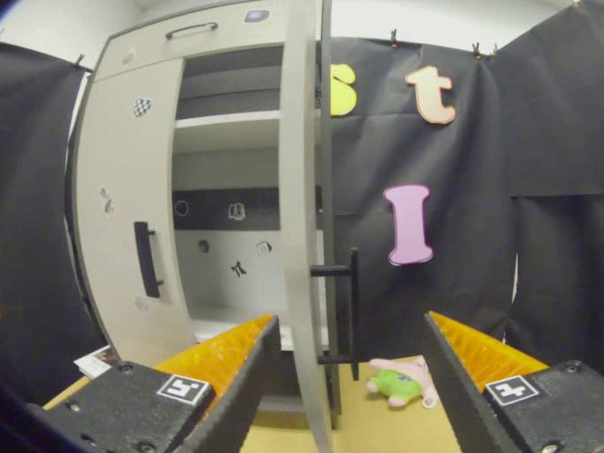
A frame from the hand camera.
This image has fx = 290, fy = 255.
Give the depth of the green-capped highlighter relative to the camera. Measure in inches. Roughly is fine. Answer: not visible
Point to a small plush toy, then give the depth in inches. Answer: [402, 382], 25 inches
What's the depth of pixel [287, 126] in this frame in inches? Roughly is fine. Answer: 6 inches
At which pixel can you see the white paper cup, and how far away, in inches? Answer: not in frame
